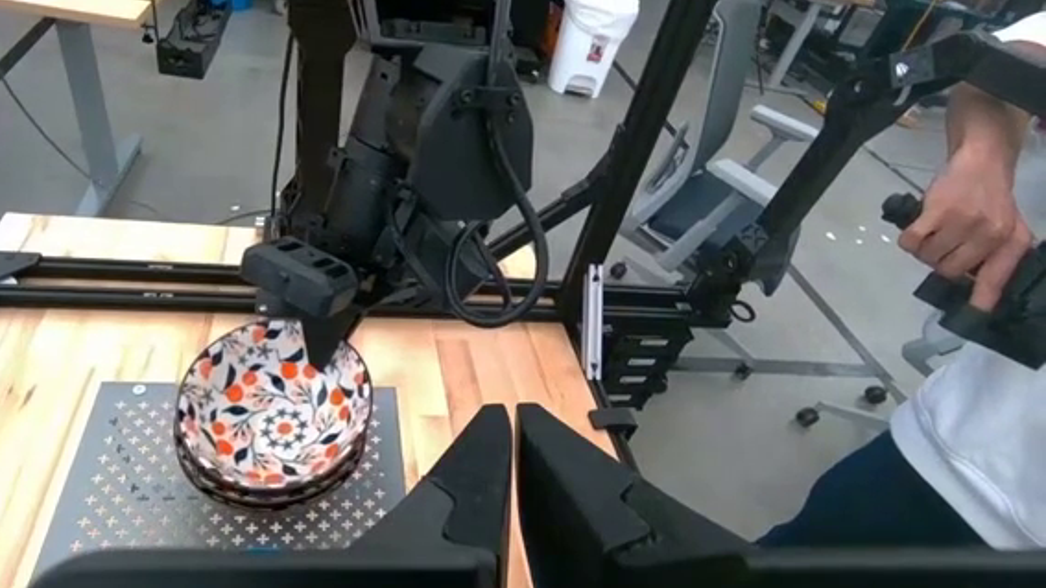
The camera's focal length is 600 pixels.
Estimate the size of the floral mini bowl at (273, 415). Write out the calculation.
Actual size ~ 12.6 cm
Edges: (176, 431), (372, 388)
Size in pixels = sqrt((372 - 176)**2 + (431 - 388)**2) = 201 px
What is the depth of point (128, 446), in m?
0.428
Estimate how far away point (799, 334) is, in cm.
255.0
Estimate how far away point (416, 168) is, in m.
0.285
